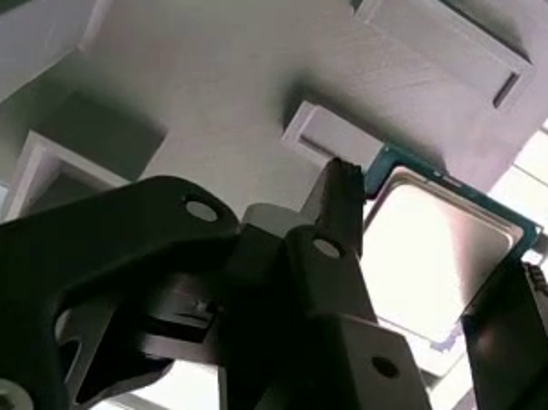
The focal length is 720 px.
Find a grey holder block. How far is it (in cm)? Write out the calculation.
Location: (403, 9)
Edges: (431, 61), (461, 15)
Size in the image = √((461 - 431)² + (61 - 15)²) = 55 px
Physical size ≈ 1.6 cm
Depth = focal length × physical size / size in the image = 720 × 1.6 / 55 = 20.9 cm
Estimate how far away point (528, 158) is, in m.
0.26
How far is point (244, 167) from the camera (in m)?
0.25
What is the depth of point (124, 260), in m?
0.09
